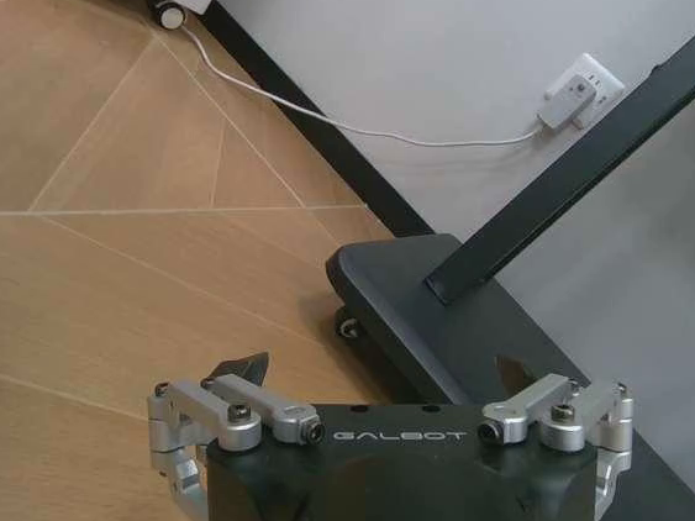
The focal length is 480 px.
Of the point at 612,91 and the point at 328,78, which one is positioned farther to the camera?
the point at 328,78

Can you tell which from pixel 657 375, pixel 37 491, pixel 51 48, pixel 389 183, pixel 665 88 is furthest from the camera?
pixel 389 183

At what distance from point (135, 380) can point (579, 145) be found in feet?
1.558

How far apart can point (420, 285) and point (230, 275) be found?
206mm

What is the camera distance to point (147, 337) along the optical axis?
34.8cm

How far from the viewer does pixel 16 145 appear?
397mm

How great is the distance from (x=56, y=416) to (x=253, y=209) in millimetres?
366

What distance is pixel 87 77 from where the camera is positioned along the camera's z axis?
0.552m

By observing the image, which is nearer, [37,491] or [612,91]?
[37,491]

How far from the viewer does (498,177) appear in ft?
2.683

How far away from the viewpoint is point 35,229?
0.349 meters

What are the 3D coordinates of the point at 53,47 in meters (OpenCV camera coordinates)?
(-0.335, -0.243, 0.549)

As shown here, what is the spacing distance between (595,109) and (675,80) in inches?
10.61

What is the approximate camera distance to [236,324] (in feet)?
1.393

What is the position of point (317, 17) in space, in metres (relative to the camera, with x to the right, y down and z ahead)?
(-0.058, -0.475, 0.934)

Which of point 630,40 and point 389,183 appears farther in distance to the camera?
point 389,183

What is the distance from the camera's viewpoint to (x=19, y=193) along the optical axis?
363mm

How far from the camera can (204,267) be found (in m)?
0.451

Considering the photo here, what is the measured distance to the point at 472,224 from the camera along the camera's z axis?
0.846 meters

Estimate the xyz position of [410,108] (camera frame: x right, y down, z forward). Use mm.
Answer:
(114, -278, 871)

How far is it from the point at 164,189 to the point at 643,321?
0.719 meters

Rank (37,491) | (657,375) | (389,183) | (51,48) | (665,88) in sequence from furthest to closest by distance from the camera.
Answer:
(389,183) → (657,375) → (51,48) → (665,88) → (37,491)

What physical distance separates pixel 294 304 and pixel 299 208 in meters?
0.226
